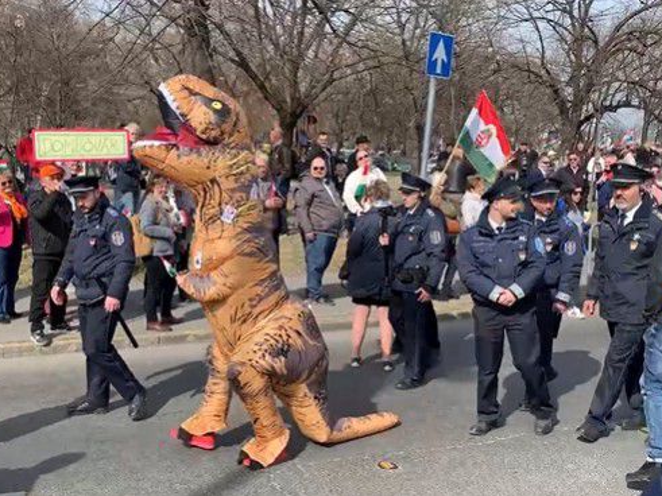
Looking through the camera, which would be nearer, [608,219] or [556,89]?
[608,219]

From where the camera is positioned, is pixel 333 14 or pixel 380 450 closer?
pixel 380 450

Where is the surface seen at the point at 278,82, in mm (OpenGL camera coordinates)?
(-826, 2593, -12702)

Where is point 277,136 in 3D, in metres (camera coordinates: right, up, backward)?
(-0.89, 1.83, -13.30)

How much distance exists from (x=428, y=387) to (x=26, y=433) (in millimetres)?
3207

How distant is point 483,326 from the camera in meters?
5.67

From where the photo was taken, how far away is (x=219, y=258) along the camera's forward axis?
4.93 meters

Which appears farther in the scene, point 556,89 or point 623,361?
point 556,89

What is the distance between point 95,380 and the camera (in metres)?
5.97

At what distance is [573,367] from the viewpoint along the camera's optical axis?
761 cm

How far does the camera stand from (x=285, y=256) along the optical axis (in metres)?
12.3

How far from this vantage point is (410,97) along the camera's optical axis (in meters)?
30.1

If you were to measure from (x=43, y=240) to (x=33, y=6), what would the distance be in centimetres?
1587

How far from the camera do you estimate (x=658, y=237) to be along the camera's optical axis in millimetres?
4964

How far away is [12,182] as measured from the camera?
8.70m

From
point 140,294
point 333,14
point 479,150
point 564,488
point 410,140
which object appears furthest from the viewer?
point 410,140

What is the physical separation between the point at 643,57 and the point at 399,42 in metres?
9.61

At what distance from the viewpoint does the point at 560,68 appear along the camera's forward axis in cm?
2149

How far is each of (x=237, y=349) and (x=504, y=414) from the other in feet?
7.60

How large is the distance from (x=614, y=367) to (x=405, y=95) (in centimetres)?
2641

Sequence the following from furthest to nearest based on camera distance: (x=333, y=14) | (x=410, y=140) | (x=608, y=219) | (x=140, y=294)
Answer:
(x=410, y=140)
(x=333, y=14)
(x=140, y=294)
(x=608, y=219)

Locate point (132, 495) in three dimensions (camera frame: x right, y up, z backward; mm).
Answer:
(-1141, -1424, -4630)

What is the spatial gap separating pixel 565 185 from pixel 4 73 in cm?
2111
